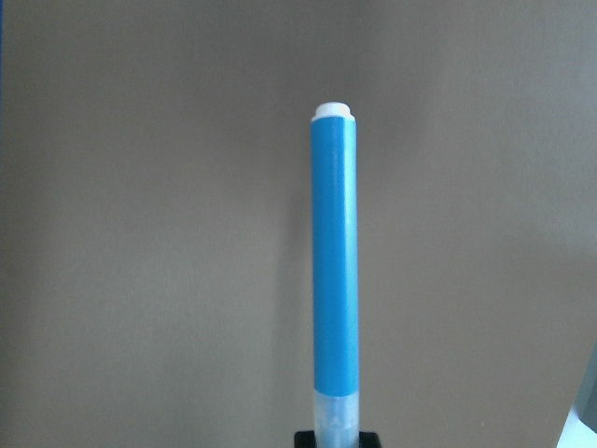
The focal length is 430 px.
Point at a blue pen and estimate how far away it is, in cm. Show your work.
Location: (332, 123)
Opposite edges: (313, 275), (356, 275)
Size in pixels = 356 − 313 = 43 px
Actual size ≈ 1.4 cm
Depth = focal length × actual size ÷ size in pixels = 430 × 1.4 ÷ 43 = 14.0 cm
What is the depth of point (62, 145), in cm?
22.6
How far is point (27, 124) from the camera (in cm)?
22.1
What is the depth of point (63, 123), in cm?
22.4
